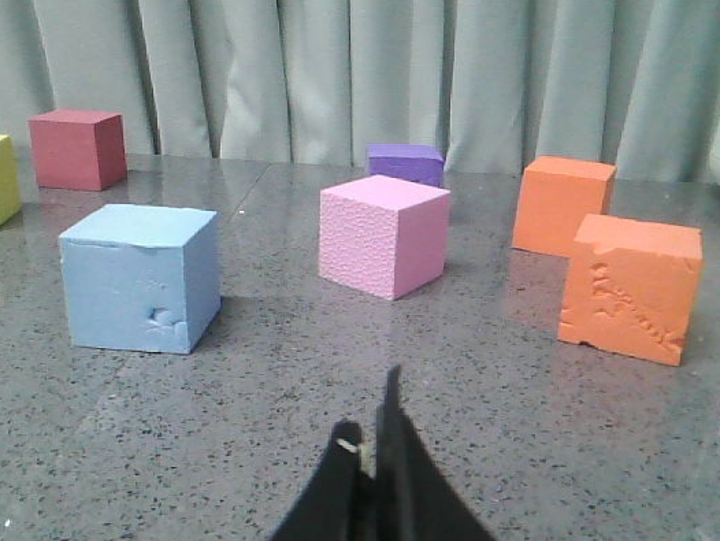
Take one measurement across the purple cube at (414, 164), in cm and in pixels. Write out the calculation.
Actual span ≈ 6.0 cm
Endpoints: (367, 159), (442, 167)
Apparent span = √((442 − 367)² + (167 − 159)²) = 75 px
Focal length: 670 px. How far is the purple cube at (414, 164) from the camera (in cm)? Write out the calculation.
Distance = focal length × actual span / apparent span = 670 × 6.0 / 75 = 53.6 cm
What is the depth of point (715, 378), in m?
0.35
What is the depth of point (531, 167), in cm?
50.1
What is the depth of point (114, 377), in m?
0.32
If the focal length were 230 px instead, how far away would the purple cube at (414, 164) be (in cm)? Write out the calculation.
Distance = focal length × actual span / apparent span = 230 × 6.0 / 75 = 18.4 cm
